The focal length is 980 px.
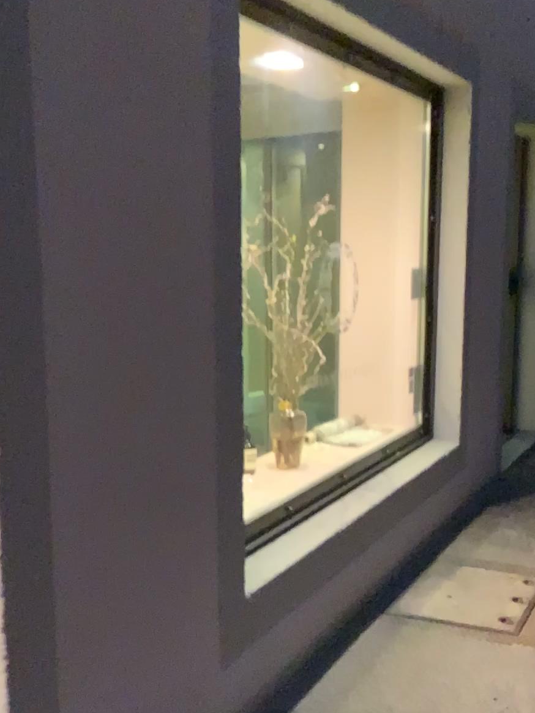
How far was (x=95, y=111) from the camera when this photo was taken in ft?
6.42

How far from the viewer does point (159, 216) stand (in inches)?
87.1

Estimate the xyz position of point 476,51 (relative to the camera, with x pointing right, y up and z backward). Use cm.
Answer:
(102, 148, -487)

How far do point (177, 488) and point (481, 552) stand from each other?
228cm

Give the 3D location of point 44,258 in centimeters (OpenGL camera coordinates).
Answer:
(-42, 18, -186)

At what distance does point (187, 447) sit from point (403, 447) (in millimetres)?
2341

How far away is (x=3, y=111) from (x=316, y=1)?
5.25ft

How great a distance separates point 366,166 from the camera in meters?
4.77

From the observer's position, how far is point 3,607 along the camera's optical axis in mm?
1801

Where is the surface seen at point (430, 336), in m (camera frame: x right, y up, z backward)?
(0.80, 0.10, -4.81)

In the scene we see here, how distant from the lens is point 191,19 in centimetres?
232

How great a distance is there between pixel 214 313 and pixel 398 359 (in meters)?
2.42

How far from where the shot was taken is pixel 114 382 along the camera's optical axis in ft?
6.75

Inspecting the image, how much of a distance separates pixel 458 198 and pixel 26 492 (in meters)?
3.42

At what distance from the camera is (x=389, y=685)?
295 cm

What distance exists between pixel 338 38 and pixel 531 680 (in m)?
2.24

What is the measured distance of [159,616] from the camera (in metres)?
2.27

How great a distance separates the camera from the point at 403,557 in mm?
4012
